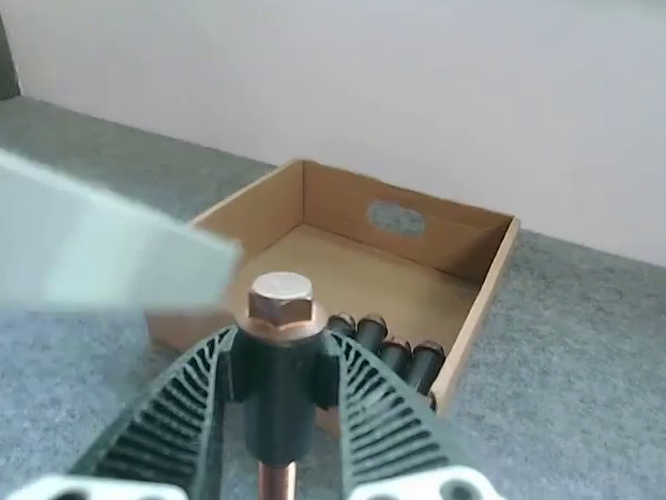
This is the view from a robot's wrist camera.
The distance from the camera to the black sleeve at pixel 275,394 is 0.111 m.
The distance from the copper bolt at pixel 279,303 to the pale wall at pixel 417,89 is 0.371 m.
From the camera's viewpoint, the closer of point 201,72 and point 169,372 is point 169,372.
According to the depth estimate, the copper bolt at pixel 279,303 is 0.105 m from the camera.
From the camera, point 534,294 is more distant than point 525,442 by 0.108 m.
